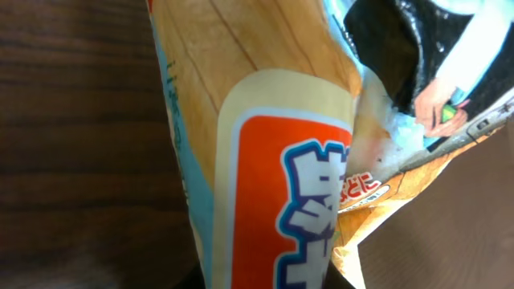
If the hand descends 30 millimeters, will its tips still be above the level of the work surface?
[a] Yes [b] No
a
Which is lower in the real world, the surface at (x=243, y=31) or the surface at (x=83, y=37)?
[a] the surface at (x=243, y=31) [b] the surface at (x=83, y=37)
b
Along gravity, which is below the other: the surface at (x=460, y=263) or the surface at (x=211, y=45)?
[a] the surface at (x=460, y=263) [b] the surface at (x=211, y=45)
a
